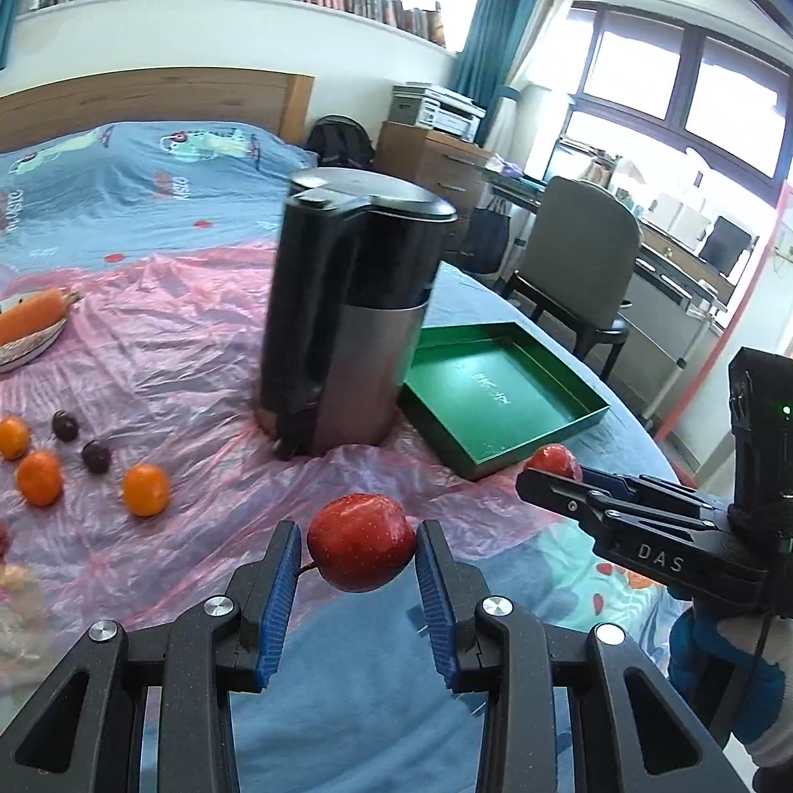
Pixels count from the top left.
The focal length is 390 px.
Which way must the white plate seen at 34,344 move to reach the red fruit seen at 361,540, left or right? Right
Is the red fruit seen at 361,540 skinnier than 1.3 centimeters? Yes or no? No
The white plate seen at 34,344 doesn't move. Which direction in the frame, up or down, does the red fruit seen at 361,540 have to travel to reach it? Up
Tell me whether the red fruit seen at 361,540 has to head closer to the camera or farther from the camera to reach the white plate seen at 34,344. Farther
